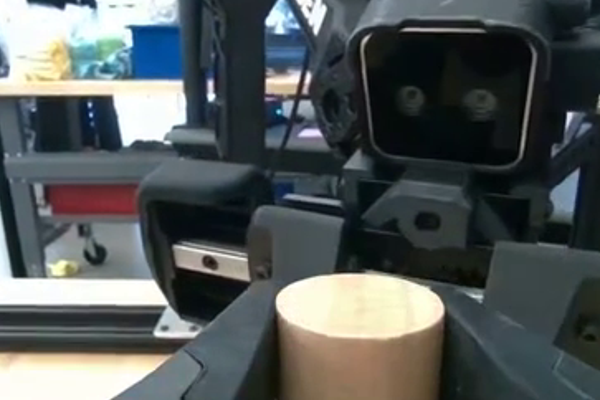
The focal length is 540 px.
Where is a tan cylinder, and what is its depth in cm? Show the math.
Pixel: (361, 319)
Edges: (280, 395), (437, 395)
Apparent size = 437 − 280 = 157 px
Actual size ≈ 2.6 cm
Depth = focal length × actual size ÷ apparent size = 540 × 2.6 ÷ 157 = 8.9 cm
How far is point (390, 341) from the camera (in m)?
0.083
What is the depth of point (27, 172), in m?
2.269
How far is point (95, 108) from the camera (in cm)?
261.8
